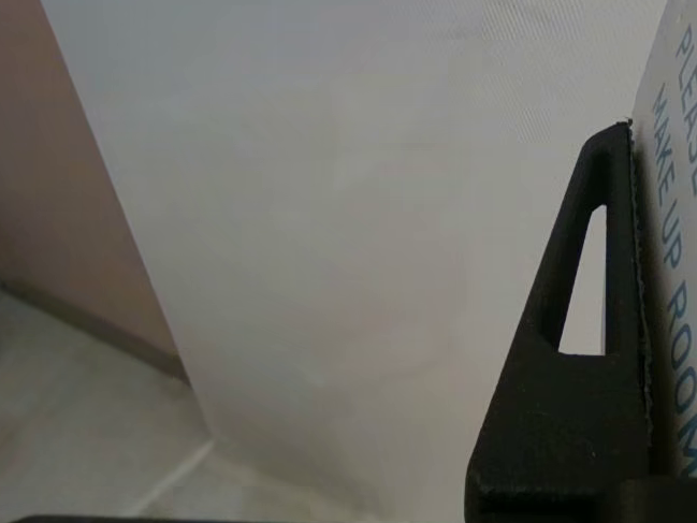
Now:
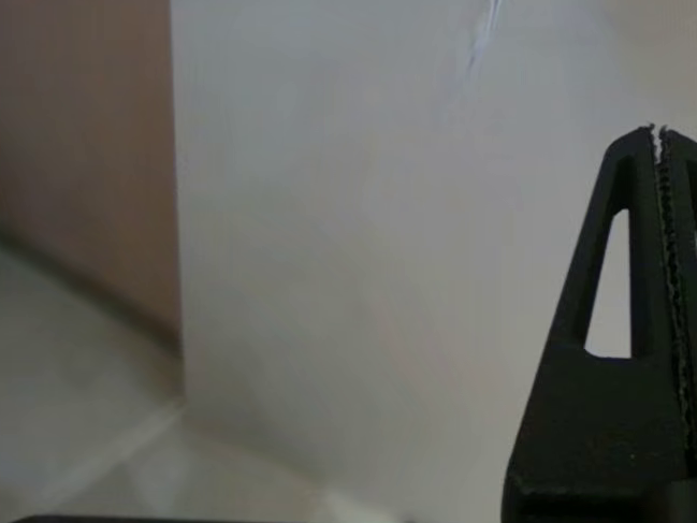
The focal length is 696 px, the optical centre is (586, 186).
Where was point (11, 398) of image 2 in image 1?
[44, 448]
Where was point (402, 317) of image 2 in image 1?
[383, 348]
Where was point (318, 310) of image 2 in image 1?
[302, 346]
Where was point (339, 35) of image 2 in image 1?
[229, 62]
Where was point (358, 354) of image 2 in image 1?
[353, 386]
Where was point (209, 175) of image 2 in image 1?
[157, 221]
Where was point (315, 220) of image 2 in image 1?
[269, 259]
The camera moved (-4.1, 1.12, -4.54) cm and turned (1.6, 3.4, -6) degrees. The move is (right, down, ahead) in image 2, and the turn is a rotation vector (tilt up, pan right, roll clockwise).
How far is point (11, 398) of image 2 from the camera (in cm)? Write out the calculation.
In image 1: (44, 448)
Lens distortion: small
With the camera's turn undone = (44, 448) rotated by (-1.6, -3.4, 6) degrees = (-59, 420)
Parallax in x = -59 - 11 = -70 px
Pixels from centre = -59 - 586 = -645 px
Depth = (focal length * move right - pixels from centre * move ahead) / parallax = (696 * (-4.1) - (-645) * (-4.54)) / (-70) = (-2853.6 - 2928.3) / (-70) = -5781.9 / (-70) = 82.6 cm
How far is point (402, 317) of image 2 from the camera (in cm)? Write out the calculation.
In image 1: (383, 348)
Lens distortion: small
With the camera's turn undone = (383, 348) rotated by (-1.6, -3.4, 6) degrees = (318, 347)
Parallax in x = 318 - 402 = -84 px
Pixels from centre = 318 - 586 = -268 px
Depth = (focal length * move right - pixels from centre * move ahead) / parallax = (696 * (-4.1) - (-268) * (-4.54)) / (-84) = (-2853.6 - 1216.72) / (-84) = -4070.32 / (-84) = 48.5 cm
